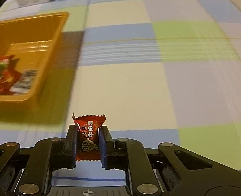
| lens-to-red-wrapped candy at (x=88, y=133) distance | 136mm |
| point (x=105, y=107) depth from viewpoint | 327mm |
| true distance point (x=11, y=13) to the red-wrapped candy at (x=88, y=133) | 686mm |
